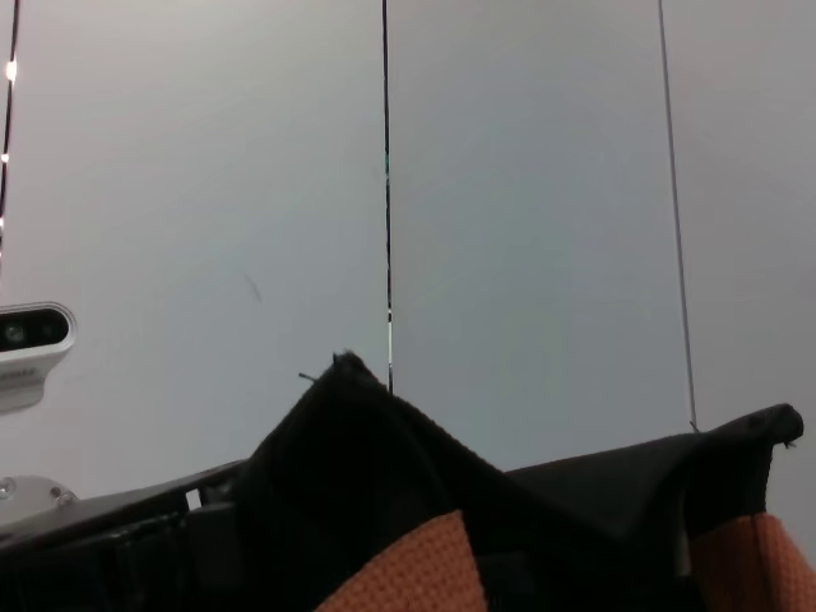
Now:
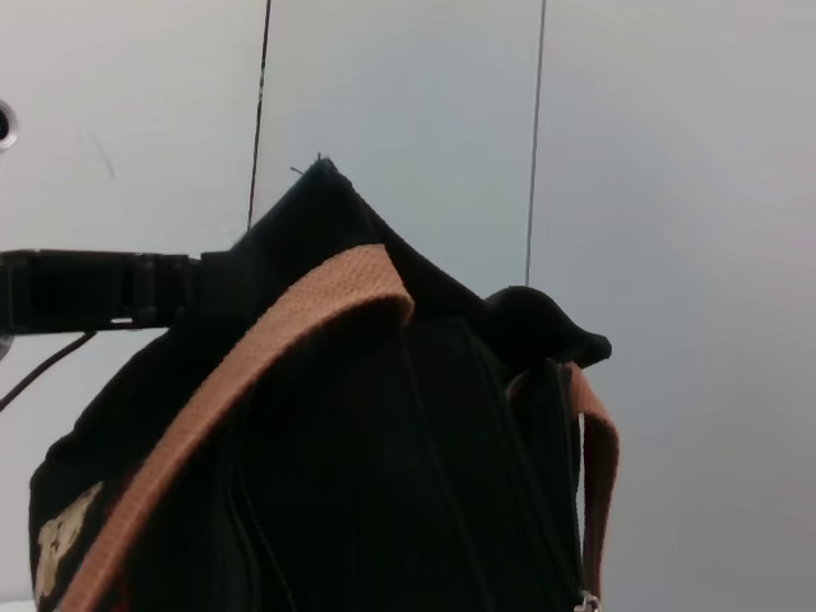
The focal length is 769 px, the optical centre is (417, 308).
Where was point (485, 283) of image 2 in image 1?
[644, 378]
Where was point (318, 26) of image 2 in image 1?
[437, 135]
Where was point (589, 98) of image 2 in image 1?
[734, 172]
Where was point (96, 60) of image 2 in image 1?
[236, 202]
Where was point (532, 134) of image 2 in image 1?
[674, 216]
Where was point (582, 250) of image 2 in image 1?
[751, 335]
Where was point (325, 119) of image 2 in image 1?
[454, 224]
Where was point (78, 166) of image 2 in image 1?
[229, 303]
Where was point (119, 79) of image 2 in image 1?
[258, 216]
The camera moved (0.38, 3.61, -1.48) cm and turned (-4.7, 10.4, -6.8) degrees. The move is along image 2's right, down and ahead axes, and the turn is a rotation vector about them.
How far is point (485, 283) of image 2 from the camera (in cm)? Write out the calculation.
Same point in image 1: (644, 378)
Lens distortion: small
With the camera's turn undone = (644, 378) rotated by (4.7, -10.4, 6.8) degrees = (492, 331)
Disparity in y = 331 - 283 = 48 px
Pixels from centre = 331 - 308 = 23 px
Depth = (focal length * move down - pixels from centre * move ahead) / disparity = (769 * 3.61 - 23 * (-1.48)) / 48 = (2776.09 - (-34.04)) / 48 = 2810.13 / 48 = 58.5 cm
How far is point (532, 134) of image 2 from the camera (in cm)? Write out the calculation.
Same point in image 1: (674, 216)
Lens distortion: small
With the camera's turn undone = (674, 216) rotated by (4.7, -10.4, 6.8) degrees = (541, 179)
Disparity in y = 179 - 134 = 45 px
Pixels from centre = 179 - 308 = -129 px
Depth = (focal length * move down - pixels from centre * move ahead) / disparity = (769 * 3.61 - (-129) * (-1.48)) / 45 = (2776.09 - 190.92) / 45 = 2585.17 / 45 = 57.4 cm
